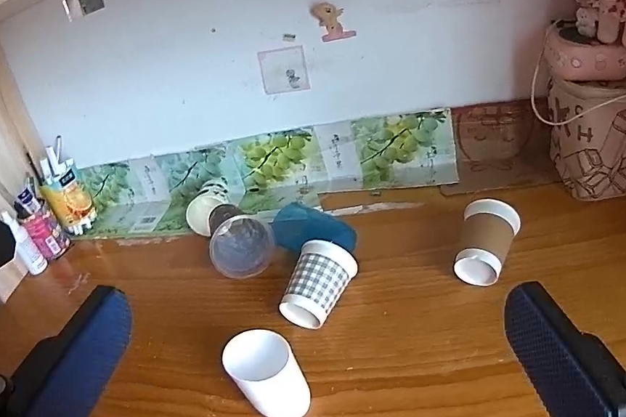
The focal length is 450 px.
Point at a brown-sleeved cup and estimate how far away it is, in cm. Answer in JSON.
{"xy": [492, 222], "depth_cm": 47.9}
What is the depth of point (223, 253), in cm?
57.6
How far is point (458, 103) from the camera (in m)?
0.652
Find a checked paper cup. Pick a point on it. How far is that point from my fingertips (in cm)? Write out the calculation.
Where the fingertips would meet: at (324, 280), depth ≈ 12.9 cm
Checked paper cup: at (322, 272), depth ≈ 48.6 cm
Forward = object depth − fingertip depth = 48.6 − 12.9 = 35.7 cm
Right of the fingertips ≈ 0.2 cm
Down from the fingertips ≈ 9.1 cm
Total distance = √(forward² + right² + down²) = √(35.7² + 0.2² + 9.1²) = 36.8 cm
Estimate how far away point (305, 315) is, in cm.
47.7
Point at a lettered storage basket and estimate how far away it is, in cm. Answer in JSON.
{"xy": [625, 147], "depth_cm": 49.2}
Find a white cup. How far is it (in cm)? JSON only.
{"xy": [258, 360], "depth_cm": 36.9}
